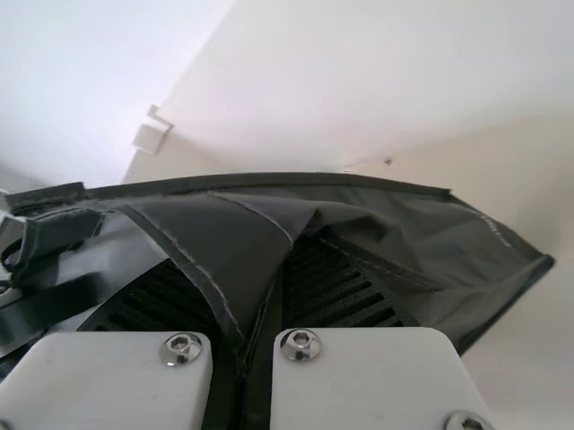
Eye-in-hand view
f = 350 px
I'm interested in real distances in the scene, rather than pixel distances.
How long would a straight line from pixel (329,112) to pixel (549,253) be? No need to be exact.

roughly 40 centimeters

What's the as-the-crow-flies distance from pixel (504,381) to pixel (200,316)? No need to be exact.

roughly 44 centimeters

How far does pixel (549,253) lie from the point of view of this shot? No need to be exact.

roughly 41 centimeters

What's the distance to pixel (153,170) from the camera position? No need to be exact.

roughly 93 centimeters

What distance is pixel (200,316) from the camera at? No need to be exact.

roughly 8 centimeters

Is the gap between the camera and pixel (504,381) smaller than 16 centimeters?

nope

